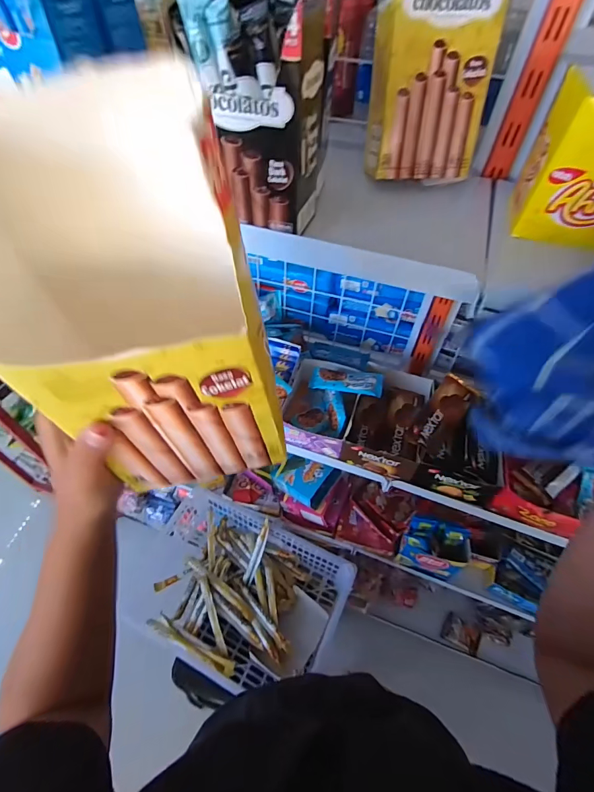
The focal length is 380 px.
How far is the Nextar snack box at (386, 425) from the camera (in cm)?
67.6
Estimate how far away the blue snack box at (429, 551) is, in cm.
86.9
